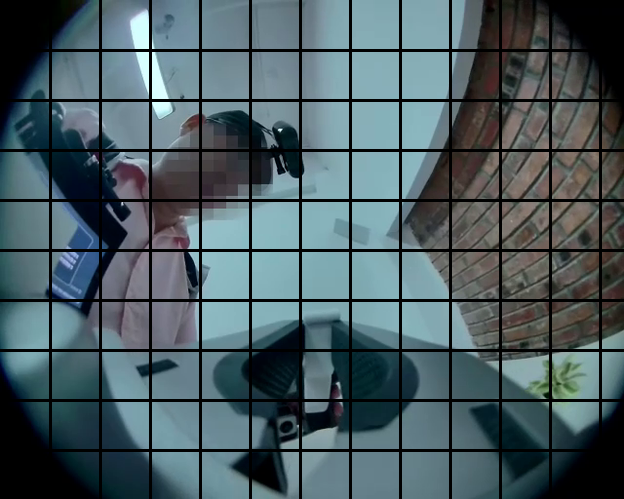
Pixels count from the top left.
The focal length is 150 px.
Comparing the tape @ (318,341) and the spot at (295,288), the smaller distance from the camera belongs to the tape @ (318,341).
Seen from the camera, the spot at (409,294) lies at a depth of 57.4 centimetres.
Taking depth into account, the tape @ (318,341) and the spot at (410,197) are 65.3 centimetres apart.
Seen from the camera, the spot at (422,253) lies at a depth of 66.1 centimetres.
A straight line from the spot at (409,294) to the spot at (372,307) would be 19.3 centimetres long.
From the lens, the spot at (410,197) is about 53.8 centimetres away.
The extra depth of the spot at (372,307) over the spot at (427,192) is 14.0 centimetres.
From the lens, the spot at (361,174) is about 75.6 centimetres away.
